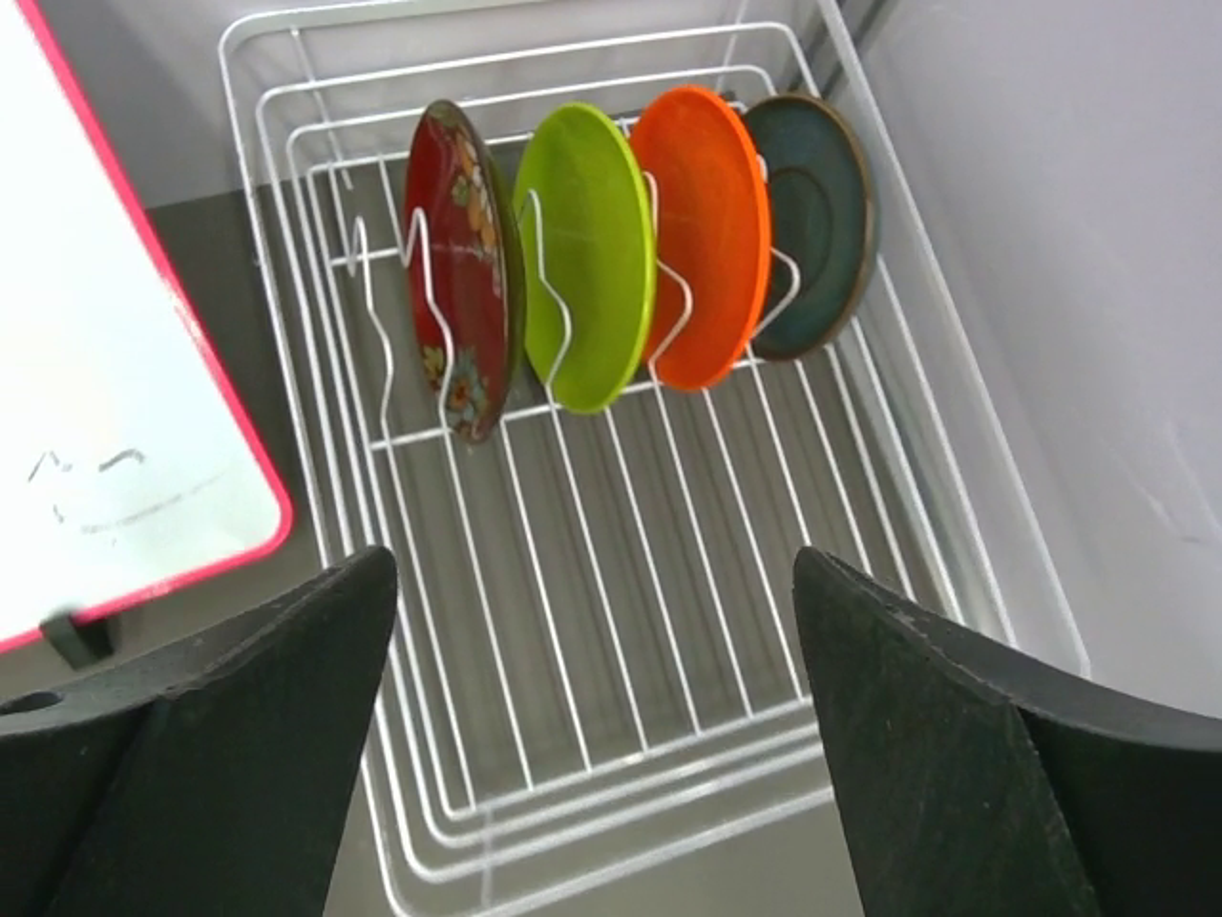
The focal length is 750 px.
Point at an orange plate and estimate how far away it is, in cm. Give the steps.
Location: (690, 142)
Edges: (689, 86), (723, 376)
Apparent span = √((723 - 689)² + (376 - 86)²) = 292 px
True span ≈ 14.0 cm
Depth = focal length × true span / apparent span = 750 × 14.0 / 292 = 36.0 cm
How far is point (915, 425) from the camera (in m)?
0.47
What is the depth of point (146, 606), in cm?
38.4
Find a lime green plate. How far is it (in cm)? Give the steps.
Location: (600, 256)
Edges: (574, 103), (599, 410)
Apparent span = √((599 - 574)² + (410 - 103)²) = 308 px
True span ≈ 14.5 cm
Depth = focal length × true span / apparent span = 750 × 14.5 / 308 = 35.3 cm
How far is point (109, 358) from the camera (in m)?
0.31
